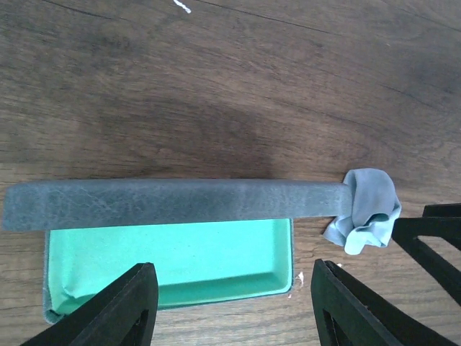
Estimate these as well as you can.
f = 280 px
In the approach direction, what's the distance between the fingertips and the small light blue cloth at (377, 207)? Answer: 12.7 cm
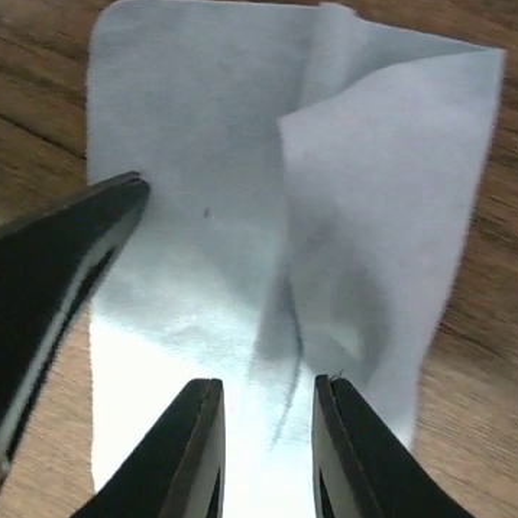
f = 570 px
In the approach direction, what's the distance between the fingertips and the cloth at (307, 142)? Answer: 3.3 cm
